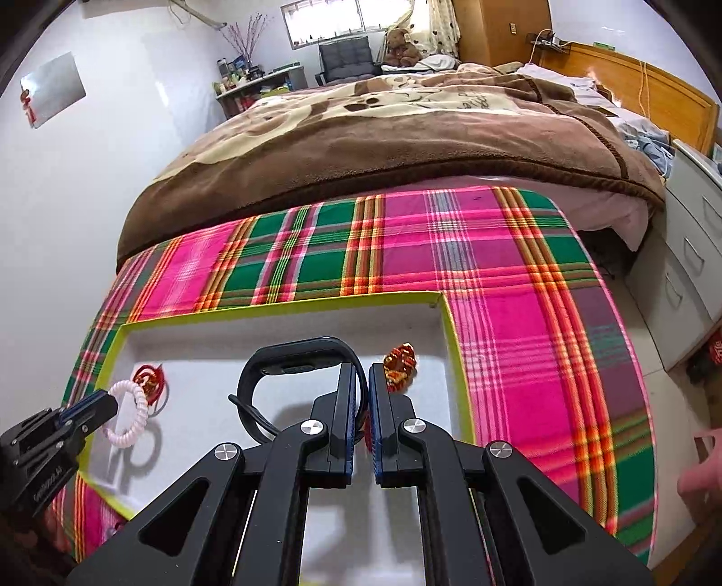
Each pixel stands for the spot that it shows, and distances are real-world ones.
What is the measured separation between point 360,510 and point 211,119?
2.65 m

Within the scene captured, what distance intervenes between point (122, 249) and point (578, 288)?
1.03 meters

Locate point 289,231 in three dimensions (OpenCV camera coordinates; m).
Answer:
(-0.070, -0.072, 0.266)

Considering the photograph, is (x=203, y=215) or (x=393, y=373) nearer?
(x=393, y=373)

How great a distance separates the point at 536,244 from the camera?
0.19 m

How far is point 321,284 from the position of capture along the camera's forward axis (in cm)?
21.1

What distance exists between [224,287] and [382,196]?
7.09 inches

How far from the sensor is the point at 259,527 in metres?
0.04

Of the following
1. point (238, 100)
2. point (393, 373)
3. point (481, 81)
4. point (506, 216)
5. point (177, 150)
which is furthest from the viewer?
point (238, 100)

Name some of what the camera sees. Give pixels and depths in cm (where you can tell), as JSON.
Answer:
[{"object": "box floor", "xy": [129, 413]}, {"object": "red-gold trinket", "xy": [400, 368], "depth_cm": 14.8}, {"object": "black wristband", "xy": [293, 361], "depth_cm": 12.7}]

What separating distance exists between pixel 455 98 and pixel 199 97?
210.1 cm

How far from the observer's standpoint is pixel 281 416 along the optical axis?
150mm

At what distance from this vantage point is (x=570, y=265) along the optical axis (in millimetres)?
174

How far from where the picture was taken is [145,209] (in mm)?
589

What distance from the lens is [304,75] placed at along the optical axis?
187.9 cm

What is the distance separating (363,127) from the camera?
1.950 feet

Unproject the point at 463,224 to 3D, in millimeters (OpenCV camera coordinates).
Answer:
(91, -68, 222)

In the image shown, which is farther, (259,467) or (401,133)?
(401,133)
